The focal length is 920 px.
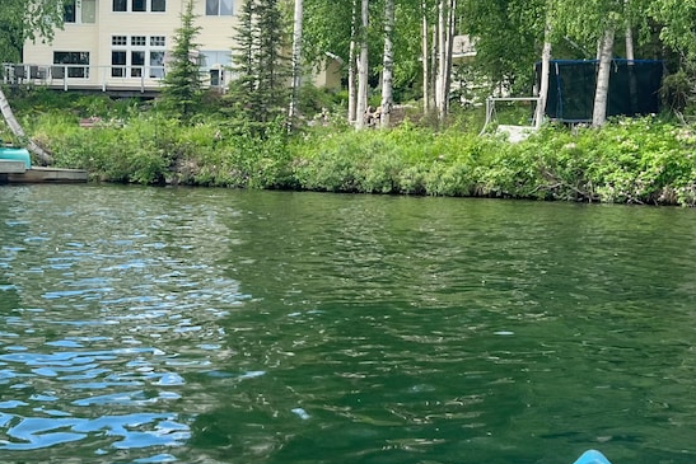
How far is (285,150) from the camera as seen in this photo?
30076 millimetres

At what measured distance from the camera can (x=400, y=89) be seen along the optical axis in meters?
46.9

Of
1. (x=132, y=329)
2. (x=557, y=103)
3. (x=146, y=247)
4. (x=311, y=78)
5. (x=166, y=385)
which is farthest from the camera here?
(x=311, y=78)

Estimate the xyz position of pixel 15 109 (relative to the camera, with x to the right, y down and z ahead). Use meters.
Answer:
(-15.57, -5.72, 41.31)

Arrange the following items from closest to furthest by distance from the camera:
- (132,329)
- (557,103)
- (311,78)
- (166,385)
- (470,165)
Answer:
(166,385) → (132,329) → (470,165) → (557,103) → (311,78)

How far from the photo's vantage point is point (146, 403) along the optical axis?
646cm

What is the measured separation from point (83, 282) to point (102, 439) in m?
5.66

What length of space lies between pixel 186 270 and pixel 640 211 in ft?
48.0

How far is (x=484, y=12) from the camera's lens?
35.2m

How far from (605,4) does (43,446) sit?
85.2 feet

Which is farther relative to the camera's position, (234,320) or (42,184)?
(42,184)

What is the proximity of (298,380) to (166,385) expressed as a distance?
105cm

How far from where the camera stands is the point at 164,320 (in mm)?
9152

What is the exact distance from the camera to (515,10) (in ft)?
112

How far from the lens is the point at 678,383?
7.77 meters

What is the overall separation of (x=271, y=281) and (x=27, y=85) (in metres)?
39.5

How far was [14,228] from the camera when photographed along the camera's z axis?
16375mm

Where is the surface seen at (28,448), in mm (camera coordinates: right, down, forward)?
(-1960, 1331, 5448)

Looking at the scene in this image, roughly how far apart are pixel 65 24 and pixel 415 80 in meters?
19.3

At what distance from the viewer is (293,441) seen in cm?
588

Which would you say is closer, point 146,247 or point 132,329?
point 132,329

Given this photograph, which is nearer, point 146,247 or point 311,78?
point 146,247

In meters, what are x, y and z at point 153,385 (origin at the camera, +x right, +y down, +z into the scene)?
(-1.50, 1.18, 6.90)
